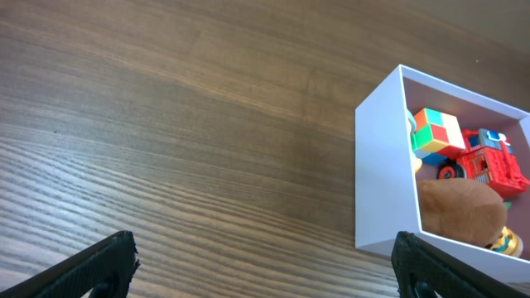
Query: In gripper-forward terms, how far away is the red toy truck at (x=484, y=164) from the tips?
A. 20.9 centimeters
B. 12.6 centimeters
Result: A
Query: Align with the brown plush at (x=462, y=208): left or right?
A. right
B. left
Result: A
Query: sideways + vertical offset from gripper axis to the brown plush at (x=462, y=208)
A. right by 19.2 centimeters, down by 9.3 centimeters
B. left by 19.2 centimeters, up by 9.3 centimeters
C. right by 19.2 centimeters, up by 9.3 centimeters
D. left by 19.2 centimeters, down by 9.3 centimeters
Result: A
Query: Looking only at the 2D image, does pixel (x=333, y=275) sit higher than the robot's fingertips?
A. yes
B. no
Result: B
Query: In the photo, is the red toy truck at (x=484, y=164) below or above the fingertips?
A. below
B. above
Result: B
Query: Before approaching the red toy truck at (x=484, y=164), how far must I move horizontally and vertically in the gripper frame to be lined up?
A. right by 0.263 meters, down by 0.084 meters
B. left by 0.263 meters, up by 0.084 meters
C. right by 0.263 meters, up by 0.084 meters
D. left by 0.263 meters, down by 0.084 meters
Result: A
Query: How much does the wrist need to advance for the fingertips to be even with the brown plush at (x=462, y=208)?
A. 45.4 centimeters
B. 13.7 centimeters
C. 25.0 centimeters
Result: B
